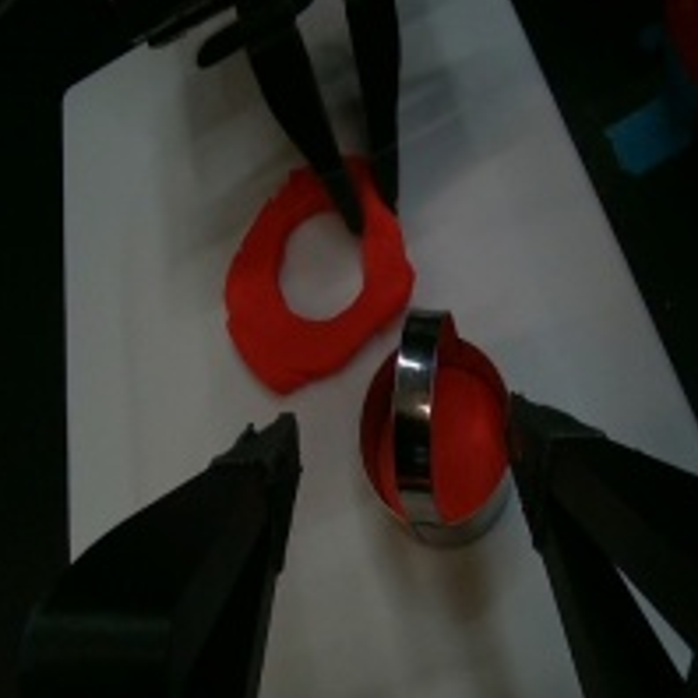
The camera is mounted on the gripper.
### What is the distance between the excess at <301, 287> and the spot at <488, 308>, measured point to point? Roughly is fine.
9 cm

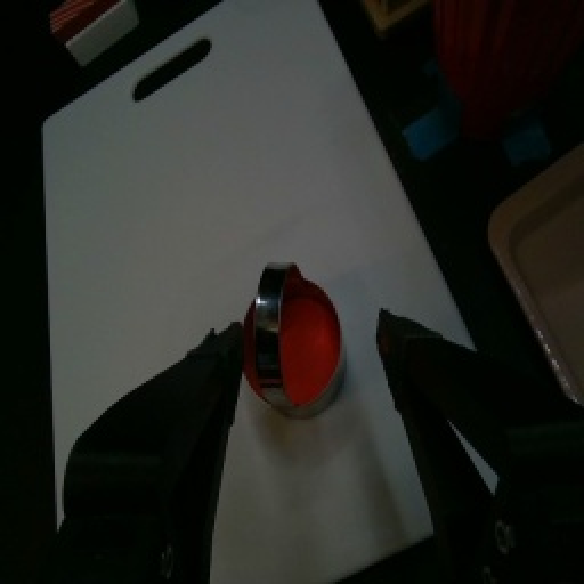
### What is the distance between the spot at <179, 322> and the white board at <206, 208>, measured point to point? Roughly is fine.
7 cm

